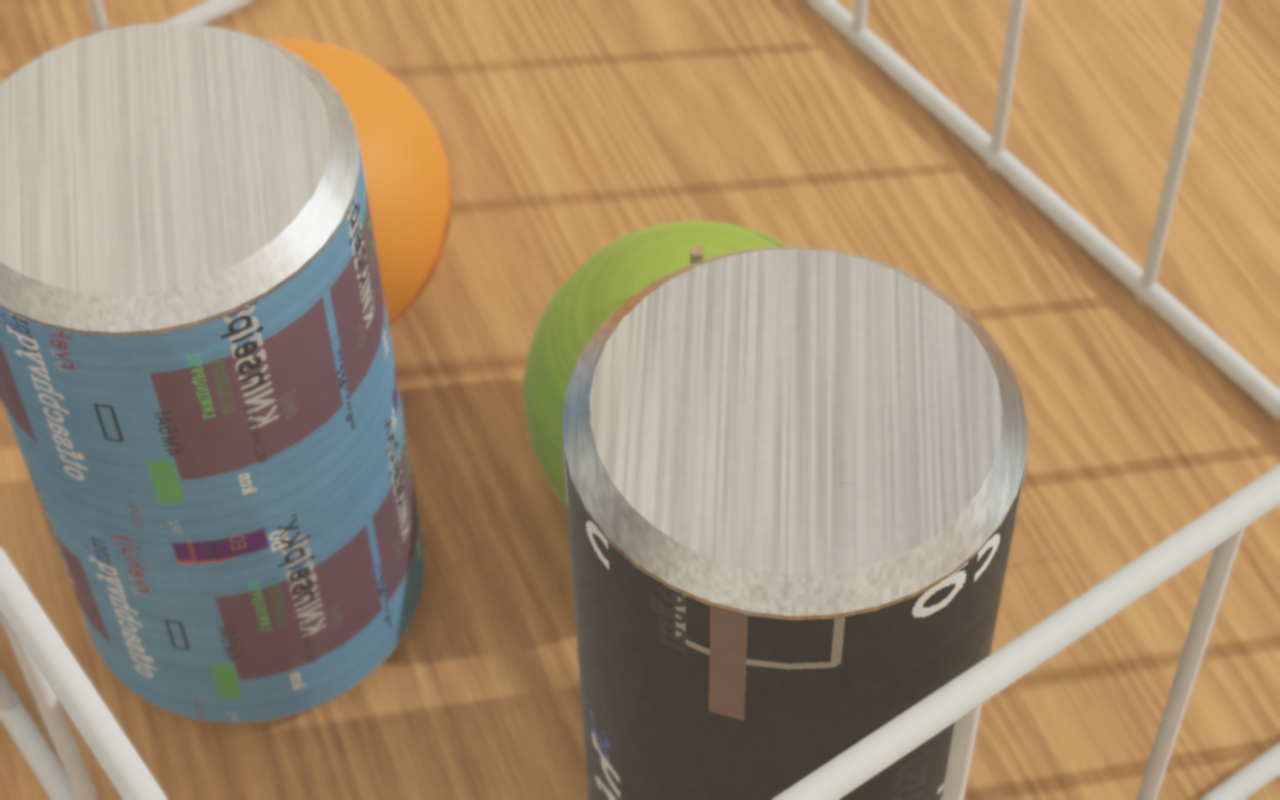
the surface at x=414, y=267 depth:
18 inches
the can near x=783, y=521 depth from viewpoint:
12 inches
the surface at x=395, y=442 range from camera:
16 inches
